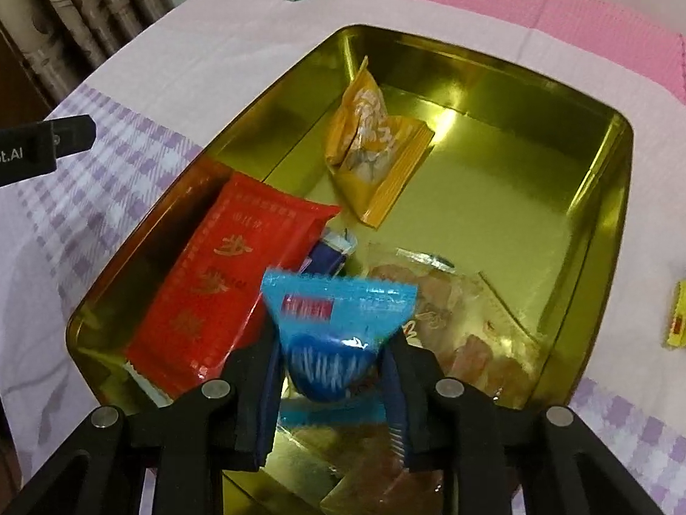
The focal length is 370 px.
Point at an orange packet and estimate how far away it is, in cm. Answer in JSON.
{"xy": [372, 150], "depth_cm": 18.1}
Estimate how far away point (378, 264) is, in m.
0.162
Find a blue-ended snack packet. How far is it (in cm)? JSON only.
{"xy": [335, 325], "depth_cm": 10.1}
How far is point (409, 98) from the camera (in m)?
0.228
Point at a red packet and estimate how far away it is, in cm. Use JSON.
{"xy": [207, 309], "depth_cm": 14.8}
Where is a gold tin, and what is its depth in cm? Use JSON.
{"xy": [517, 191], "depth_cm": 18.0}
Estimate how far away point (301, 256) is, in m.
0.157
